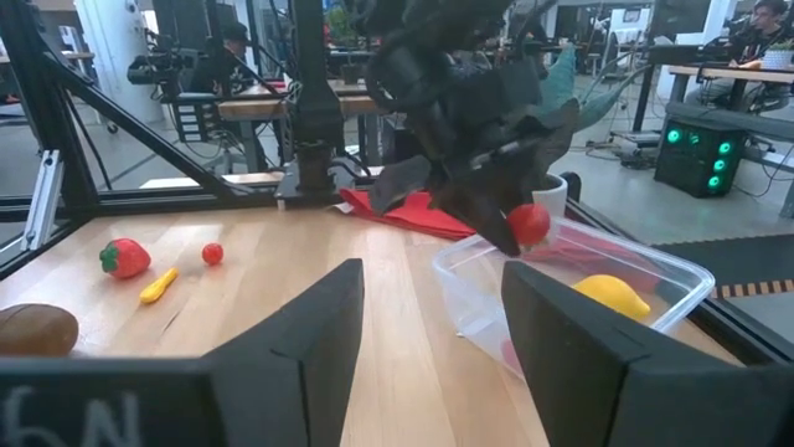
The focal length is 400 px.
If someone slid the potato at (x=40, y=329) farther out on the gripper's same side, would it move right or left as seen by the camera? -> Left.
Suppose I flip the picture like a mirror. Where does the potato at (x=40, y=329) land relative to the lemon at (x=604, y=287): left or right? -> Right.
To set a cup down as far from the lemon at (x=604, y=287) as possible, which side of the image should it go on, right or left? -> Left.
